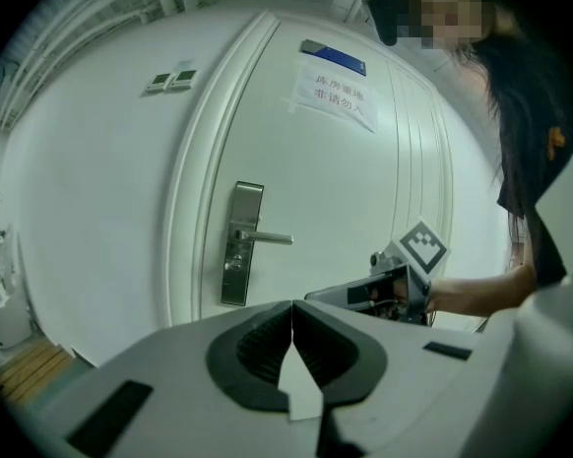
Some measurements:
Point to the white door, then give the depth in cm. (x=349, y=196), 42 cm
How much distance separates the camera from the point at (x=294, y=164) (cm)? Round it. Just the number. 39
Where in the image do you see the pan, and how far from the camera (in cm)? not in the image
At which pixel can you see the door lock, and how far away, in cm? (x=238, y=245), 36 cm
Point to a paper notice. (x=338, y=96)
